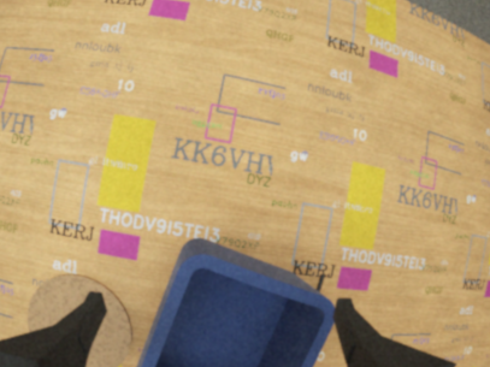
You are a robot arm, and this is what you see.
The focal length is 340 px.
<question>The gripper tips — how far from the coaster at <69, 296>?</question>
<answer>about 159 millimetres</answer>
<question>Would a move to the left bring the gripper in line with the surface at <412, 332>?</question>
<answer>no</answer>
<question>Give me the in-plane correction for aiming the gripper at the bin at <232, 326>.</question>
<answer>3 millimetres right / 98 millimetres down</answer>
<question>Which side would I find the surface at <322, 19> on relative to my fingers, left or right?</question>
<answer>right</answer>
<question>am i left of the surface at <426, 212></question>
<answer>yes</answer>
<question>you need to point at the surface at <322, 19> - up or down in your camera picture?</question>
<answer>up</answer>
